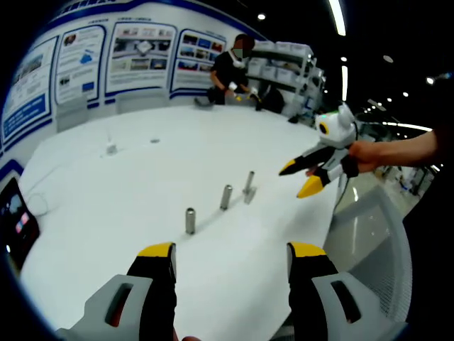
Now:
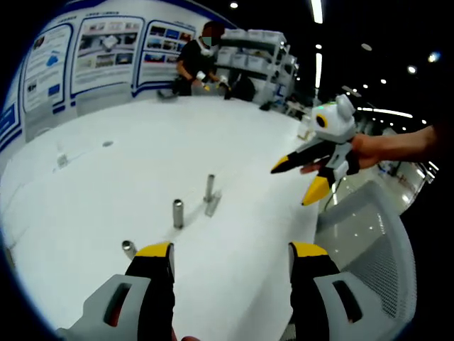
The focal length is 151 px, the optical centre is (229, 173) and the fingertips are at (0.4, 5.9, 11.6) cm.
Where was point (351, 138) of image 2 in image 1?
[350, 144]
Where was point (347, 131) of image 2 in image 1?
[347, 138]
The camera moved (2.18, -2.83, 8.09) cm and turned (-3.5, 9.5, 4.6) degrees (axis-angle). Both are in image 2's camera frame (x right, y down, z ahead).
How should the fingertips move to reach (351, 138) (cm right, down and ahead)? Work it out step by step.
Match in image 1: (350, 144)
Lens distortion: too large to triangulate
Depth by eye ~ 19.5 cm
Right of the camera ~ 21.5 cm
Down from the camera ~ -6.3 cm
Offset = (right, down, depth) - fingertips = (21.5, -6.3, 19.5) - (0.4, 5.9, 11.6) = (21.1, -12.2, 7.9) cm
Between the fingers? no
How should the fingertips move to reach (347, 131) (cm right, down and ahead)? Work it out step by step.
Match in image 1: (347, 138)
Lens distortion: too large to triangulate
Depth by eye ~ 18.7 cm
Right of the camera ~ 19.8 cm
Down from the camera ~ -7.0 cm
Offset = (right, down, depth) - fingertips = (19.8, -7.0, 18.7) - (0.4, 5.9, 11.6) = (19.4, -12.9, 7.1) cm
Between the fingers? no
